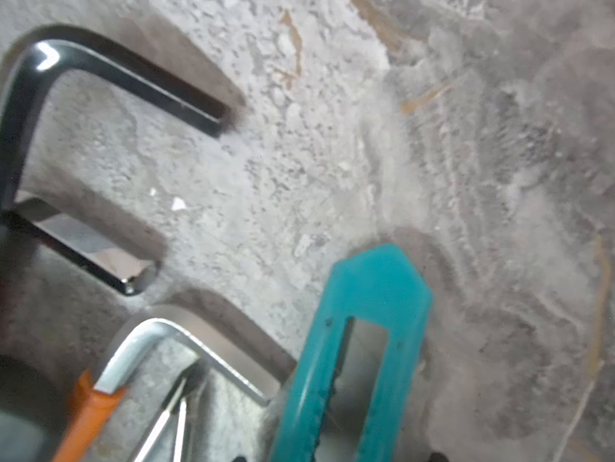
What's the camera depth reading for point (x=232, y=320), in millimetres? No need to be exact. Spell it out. One hundred two millimetres.
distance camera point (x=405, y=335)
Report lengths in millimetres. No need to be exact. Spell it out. Eighty-two millimetres.
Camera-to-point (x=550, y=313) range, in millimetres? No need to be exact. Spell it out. Eighty-four millimetres.
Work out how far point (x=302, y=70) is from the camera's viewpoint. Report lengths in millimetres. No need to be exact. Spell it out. Ninety-five millimetres.
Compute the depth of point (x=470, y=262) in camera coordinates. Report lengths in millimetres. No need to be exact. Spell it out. Eighty-eight millimetres.
